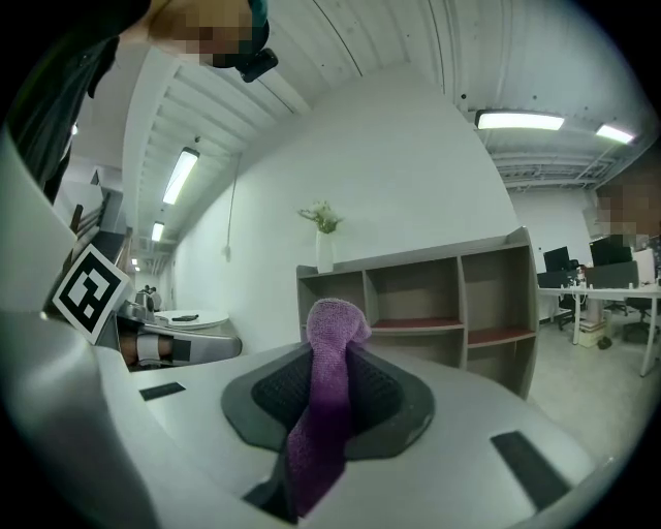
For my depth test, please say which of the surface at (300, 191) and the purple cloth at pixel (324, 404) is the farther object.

surface at (300, 191)

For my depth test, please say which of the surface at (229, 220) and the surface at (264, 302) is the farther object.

surface at (229, 220)

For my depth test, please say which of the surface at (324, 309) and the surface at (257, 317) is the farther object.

surface at (257, 317)

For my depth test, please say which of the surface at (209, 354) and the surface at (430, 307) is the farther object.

surface at (430, 307)

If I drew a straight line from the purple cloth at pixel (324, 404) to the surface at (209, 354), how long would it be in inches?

4.6

